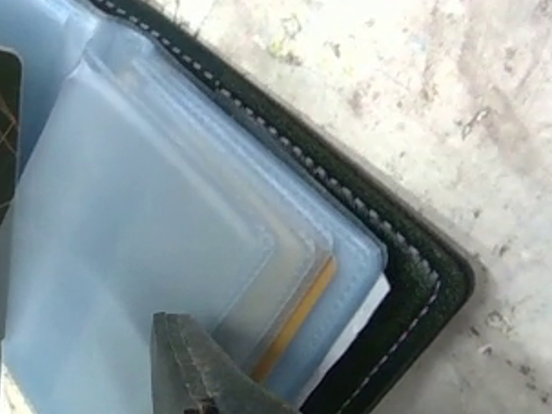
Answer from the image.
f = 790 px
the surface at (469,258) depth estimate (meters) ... 0.14
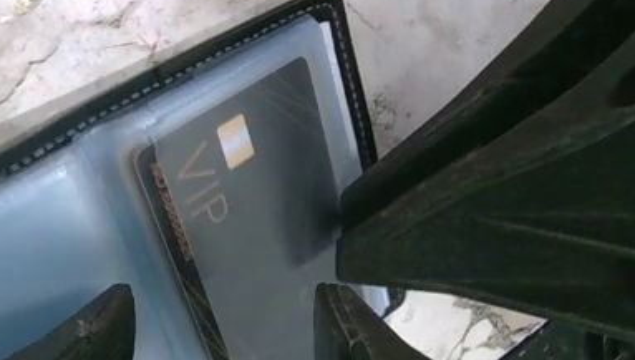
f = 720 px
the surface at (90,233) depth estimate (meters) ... 0.15
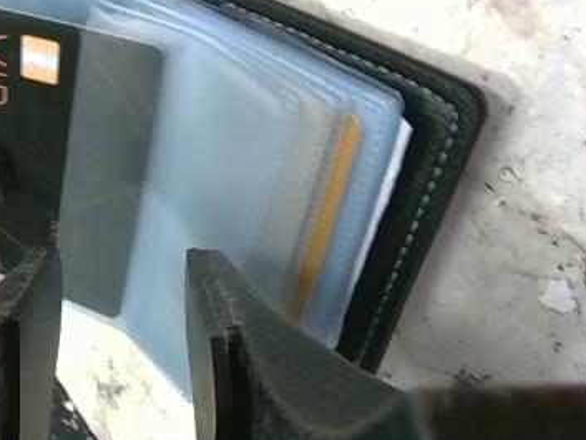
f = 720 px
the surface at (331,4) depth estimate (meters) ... 0.14
